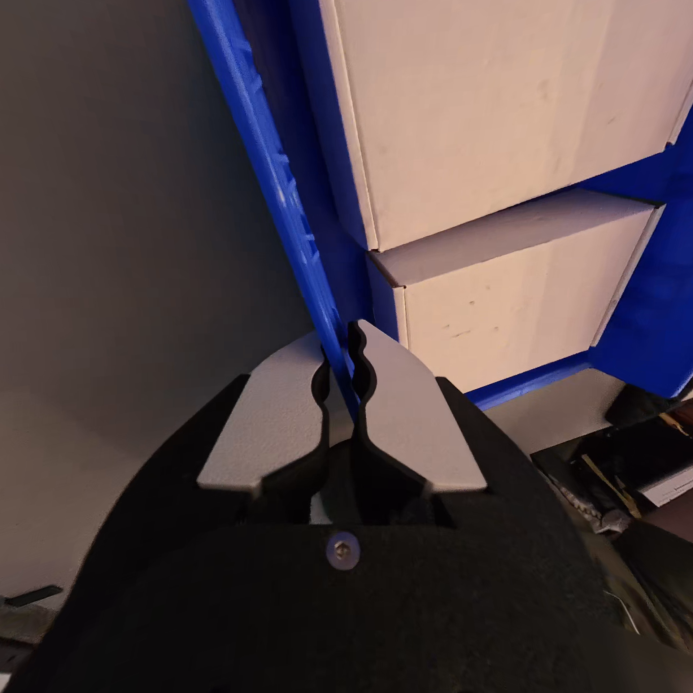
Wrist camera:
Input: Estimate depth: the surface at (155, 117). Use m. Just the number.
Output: 0.125
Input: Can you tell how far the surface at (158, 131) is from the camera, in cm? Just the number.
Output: 12.8
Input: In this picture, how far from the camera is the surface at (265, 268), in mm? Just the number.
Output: 176
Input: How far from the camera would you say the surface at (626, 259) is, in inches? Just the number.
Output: 6.6
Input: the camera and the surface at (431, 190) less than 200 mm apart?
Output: yes
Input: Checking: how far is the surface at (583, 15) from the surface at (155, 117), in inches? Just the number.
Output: 6.6
